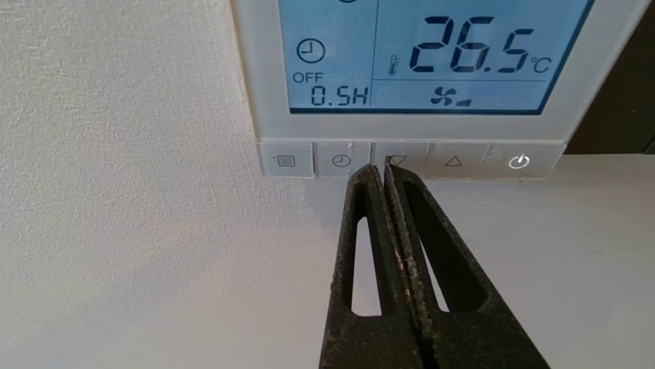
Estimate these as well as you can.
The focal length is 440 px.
Taking 0.09 m as the threshold, is the clock button at (342, 161) beyond it from the camera? Reply YES or NO.
YES
0.16 m — is the buttons at (453, 161) closer than that to the camera? Reply YES or NO.
YES
Am I right that the lit pale-blue screen at (420, 39) is closer to the camera than the down-triangle button at (401, 158), or not? Reply YES or NO.
YES
Looking at this photo, what's the depth of the point at (374, 116) in m?
0.115
The down-triangle button at (401, 158) is how far from the clock button at (342, 161) in m?
0.017
Estimate, in the real 3D scene, the distance from the buttons at (453, 161) to the lit pale-blue screen at (420, 39). I need it in m.
0.040
the point at (18, 124) further from lens than the point at (390, 105)
Reply YES or NO.
YES
